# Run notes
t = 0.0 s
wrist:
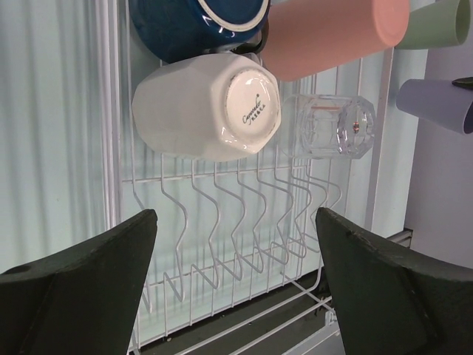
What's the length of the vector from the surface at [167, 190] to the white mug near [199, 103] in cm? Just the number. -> 15.1
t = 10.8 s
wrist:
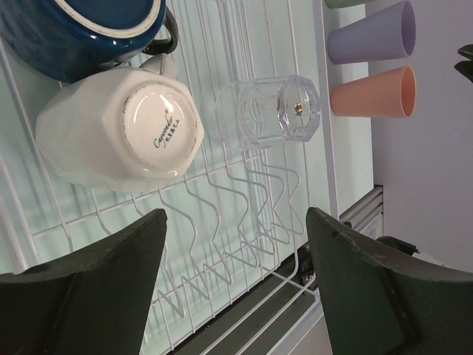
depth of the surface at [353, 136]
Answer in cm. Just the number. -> 62.9
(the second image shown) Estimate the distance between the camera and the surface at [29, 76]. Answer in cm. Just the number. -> 22.1
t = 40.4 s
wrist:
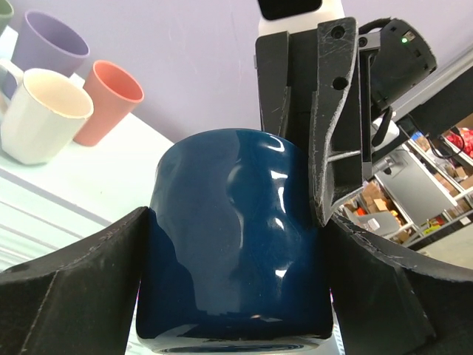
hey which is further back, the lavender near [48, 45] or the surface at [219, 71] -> surface at [219, 71]
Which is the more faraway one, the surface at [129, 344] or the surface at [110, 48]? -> surface at [110, 48]
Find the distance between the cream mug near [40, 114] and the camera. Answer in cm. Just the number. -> 33.6
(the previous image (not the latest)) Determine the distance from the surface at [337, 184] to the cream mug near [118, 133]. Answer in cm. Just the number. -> 52.6
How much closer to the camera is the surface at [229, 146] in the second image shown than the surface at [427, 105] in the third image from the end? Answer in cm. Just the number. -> 12.4
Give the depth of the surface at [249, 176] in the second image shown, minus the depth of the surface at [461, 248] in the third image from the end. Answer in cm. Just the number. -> -27.5
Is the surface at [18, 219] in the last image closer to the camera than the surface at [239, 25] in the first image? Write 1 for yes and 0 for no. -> 0
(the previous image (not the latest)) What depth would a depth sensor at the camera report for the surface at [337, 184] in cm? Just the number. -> 59.7
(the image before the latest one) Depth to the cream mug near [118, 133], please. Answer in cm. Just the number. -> 14.4
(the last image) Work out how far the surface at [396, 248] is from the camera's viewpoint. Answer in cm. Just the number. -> 9.0
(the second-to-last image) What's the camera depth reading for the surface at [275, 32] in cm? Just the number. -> 42.5
